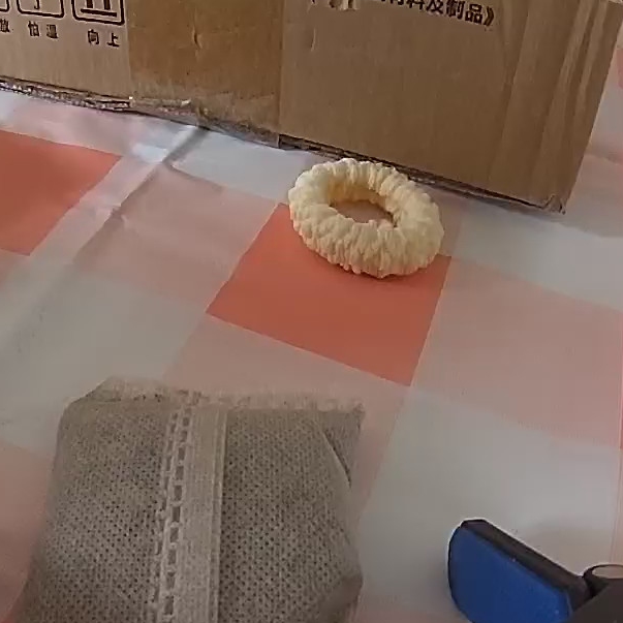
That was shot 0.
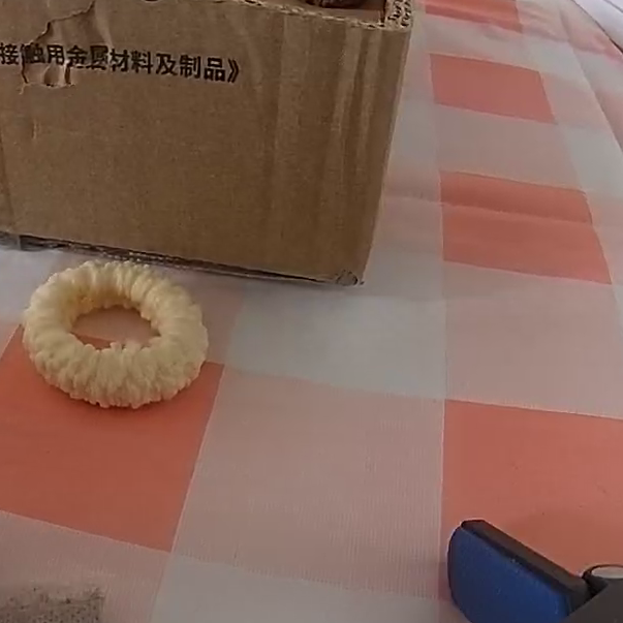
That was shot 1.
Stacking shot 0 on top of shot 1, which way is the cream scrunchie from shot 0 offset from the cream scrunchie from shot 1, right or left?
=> right
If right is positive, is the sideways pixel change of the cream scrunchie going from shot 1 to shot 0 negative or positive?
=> positive
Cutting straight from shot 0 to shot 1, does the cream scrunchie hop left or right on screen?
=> left
